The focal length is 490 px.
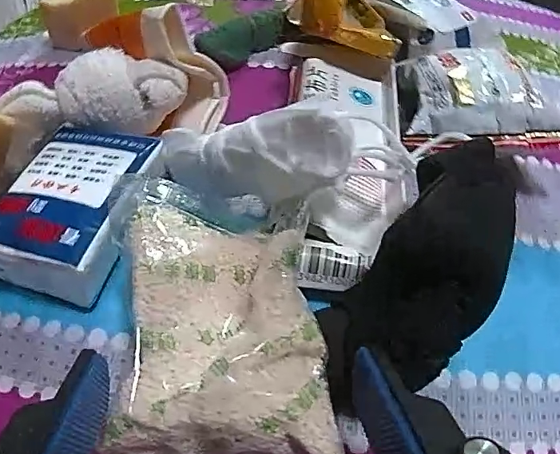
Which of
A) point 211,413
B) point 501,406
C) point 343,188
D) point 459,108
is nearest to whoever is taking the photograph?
point 211,413

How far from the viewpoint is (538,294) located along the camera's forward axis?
174 mm

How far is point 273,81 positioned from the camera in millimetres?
269

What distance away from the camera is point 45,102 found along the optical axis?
18.4cm

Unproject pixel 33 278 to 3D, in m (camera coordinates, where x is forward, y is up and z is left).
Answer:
(0.155, -0.018, 0.086)

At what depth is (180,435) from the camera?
107 millimetres

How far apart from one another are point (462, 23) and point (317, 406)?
25.2 cm

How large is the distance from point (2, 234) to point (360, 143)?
0.141 m

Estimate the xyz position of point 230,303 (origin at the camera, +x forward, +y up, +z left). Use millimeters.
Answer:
(130, -21, 13)

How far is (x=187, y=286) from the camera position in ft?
0.435

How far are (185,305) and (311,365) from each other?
1.47 inches

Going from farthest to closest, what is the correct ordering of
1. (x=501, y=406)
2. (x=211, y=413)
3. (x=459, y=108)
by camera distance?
(x=459, y=108) → (x=501, y=406) → (x=211, y=413)

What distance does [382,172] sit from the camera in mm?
188

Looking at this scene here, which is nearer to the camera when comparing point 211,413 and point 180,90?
point 211,413

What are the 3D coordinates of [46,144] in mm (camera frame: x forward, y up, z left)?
(196, 37, 102)

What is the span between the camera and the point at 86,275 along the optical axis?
14.9 centimetres

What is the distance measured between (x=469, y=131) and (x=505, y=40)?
20.6 cm

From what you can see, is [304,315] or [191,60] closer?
[304,315]

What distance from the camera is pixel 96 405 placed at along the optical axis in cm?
9.9

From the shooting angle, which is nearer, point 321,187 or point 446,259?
point 446,259

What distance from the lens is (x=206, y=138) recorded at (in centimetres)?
16.8

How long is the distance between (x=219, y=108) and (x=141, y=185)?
0.270ft

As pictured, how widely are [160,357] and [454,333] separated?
76 millimetres
